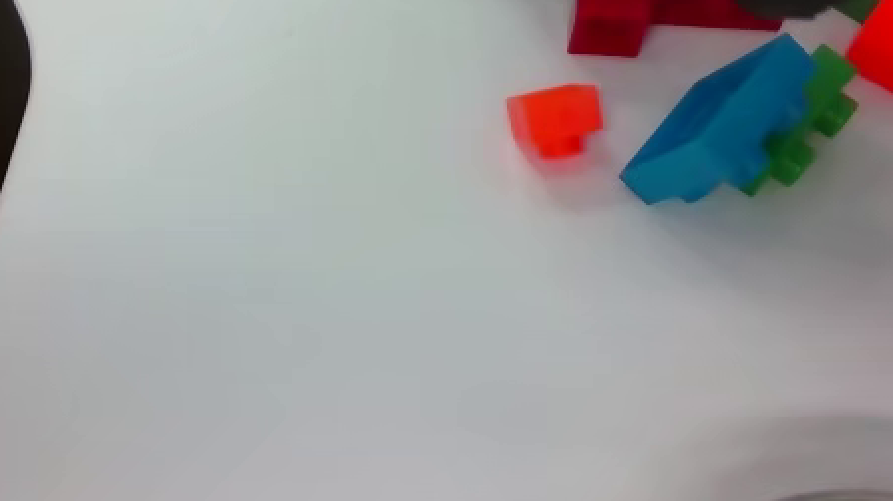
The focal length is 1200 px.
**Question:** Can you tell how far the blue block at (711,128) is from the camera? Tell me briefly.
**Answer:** About 23.2 centimetres from the camera.

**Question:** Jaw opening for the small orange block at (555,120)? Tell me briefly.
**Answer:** Something like 1.9 centimetres.

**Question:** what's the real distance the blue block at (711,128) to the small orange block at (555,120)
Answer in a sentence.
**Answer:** They're about 3.2 centimetres apart.

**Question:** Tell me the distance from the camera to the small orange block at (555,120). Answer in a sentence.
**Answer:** The depth is 25.1 centimetres.

